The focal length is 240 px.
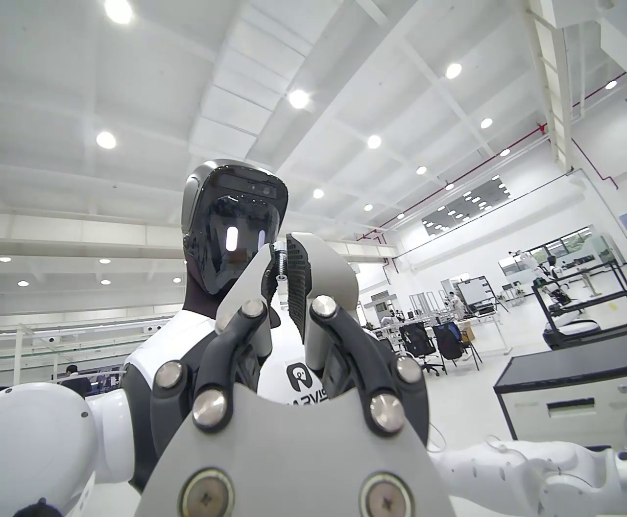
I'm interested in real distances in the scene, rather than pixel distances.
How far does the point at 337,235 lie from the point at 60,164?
5.418 metres

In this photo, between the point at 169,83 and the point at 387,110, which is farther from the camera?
the point at 387,110

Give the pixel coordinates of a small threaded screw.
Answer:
(280,266)

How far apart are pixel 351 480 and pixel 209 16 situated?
3.338 metres

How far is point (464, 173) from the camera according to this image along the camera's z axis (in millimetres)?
5226

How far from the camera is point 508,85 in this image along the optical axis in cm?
338.7

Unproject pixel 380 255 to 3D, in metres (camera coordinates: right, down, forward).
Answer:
(2.173, 0.118, 6.301)

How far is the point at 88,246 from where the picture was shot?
12.691 ft

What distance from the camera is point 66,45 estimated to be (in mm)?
2192

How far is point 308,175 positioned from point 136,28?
2.806 metres

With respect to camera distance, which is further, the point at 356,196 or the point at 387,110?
the point at 356,196

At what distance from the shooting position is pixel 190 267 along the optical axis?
1.253 ft

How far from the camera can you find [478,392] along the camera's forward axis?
2712 mm

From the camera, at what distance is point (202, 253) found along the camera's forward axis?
1.190 feet

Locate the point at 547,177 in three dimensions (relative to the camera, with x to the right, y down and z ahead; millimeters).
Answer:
(5251, -1569, 4460)

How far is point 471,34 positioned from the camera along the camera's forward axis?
2.653 meters

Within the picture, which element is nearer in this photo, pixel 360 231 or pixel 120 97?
pixel 120 97

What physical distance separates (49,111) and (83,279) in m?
3.321
